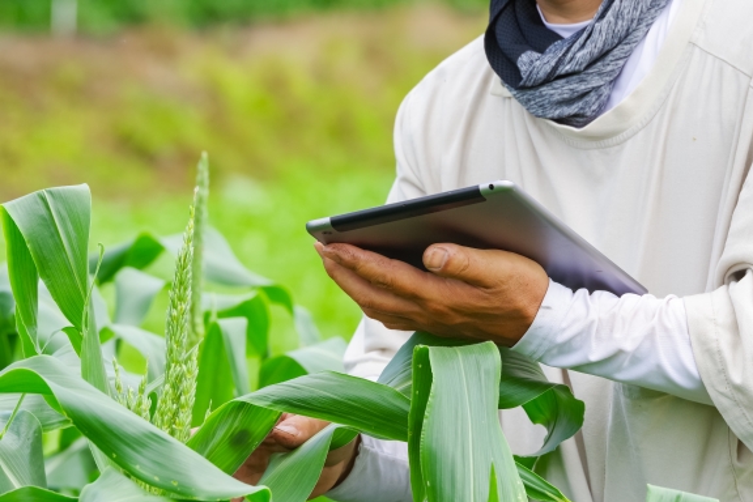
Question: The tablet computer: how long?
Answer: Probably 23.9 centimeters.

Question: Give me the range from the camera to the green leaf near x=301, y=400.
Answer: That's 119.6 centimeters.

